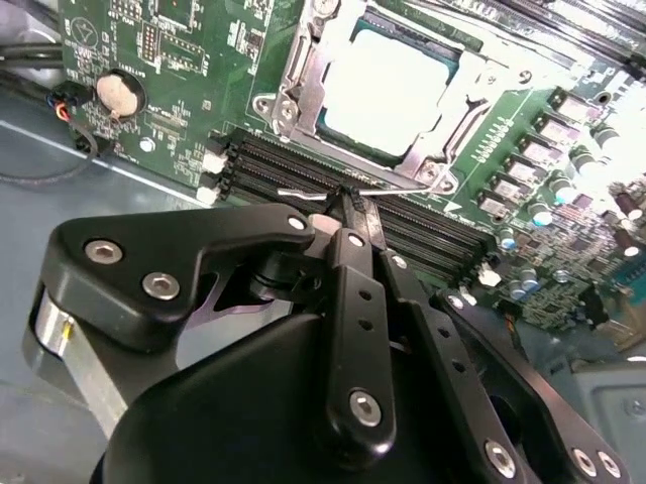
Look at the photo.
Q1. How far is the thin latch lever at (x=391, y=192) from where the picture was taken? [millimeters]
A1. 198 millimeters.

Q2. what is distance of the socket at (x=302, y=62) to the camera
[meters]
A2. 0.162 meters.

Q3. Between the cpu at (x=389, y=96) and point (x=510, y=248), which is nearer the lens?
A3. The cpu at (x=389, y=96).

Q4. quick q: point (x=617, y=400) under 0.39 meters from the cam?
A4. Yes.

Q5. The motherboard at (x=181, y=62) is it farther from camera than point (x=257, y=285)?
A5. Yes.

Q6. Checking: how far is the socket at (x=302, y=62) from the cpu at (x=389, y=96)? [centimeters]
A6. 3.8 centimeters.

